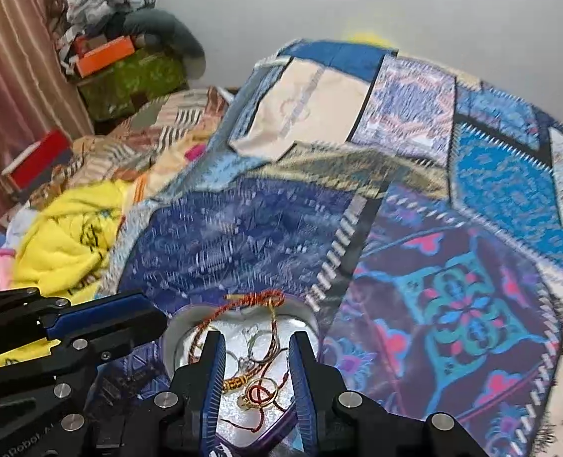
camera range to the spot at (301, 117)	0.513 m
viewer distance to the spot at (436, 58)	1.042 m
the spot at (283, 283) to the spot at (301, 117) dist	0.368 m
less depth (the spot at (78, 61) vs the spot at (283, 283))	the spot at (283, 283)
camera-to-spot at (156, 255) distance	0.269 m
